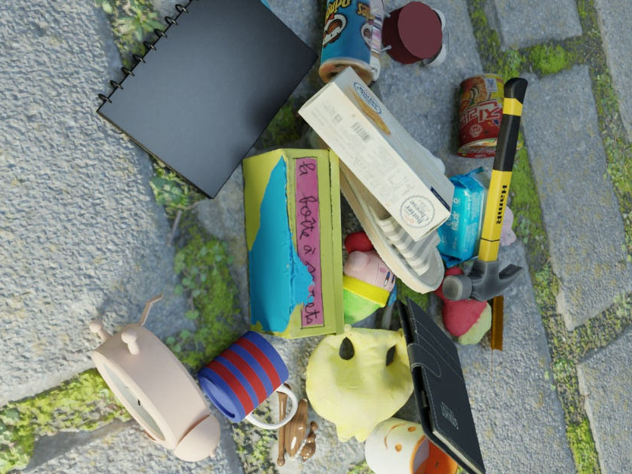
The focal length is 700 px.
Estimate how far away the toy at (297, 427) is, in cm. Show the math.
Opposite edges: (282, 392), (280, 466)
Real size ≈ 9.2 cm
Size in pixels = √((282 − 280)² + (466 − 392)²) = 74 px
Distance = focal length × real size ÷ size in pixels = 700 × 9.2 ÷ 74 = 87.0 cm
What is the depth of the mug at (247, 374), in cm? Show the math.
Opposite edges: (223, 351), (284, 424)
Real size ≈ 11.2 cm
Size in pixels = √((284 − 223)² + (424 − 351)²) = 95 px
Distance = focal length × real size ÷ size in pixels = 700 × 11.2 ÷ 95 = 82.5 cm
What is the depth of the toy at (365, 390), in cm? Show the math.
Opposite edges: (359, 327), (359, 441)
Real size ≈ 15.0 cm
Size in pixels = 441 − 327 = 114 px
Distance = focal length × real size ÷ size in pixels = 700 × 15.0 ÷ 114 = 92.1 cm
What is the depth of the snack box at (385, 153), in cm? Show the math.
Opposite edges: (320, 88), (442, 224)
Real size ≈ 21.9 cm
Size in pixels = √((442 − 320)² + (224 − 88)²) = 183 px
Distance = focal length × real size ÷ size in pixels = 700 × 21.9 ÷ 183 = 83.8 cm
